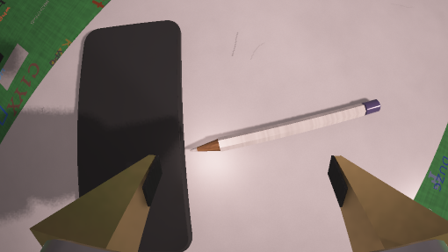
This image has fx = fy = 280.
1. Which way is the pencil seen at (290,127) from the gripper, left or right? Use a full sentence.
In this image, the pencil seen at (290,127) sits on the gripper's right.
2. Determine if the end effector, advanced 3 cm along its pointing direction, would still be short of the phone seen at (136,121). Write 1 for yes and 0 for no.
1
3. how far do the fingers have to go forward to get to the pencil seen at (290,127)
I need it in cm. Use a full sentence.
Only counting the approach direction, the pencil seen at (290,127) is forward of the fingertip plane by 6.8 cm.
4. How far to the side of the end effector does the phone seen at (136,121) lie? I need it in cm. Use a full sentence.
The left/right displacement of the phone seen at (136,121) relative to the tool tip is 7.1 cm to the left.
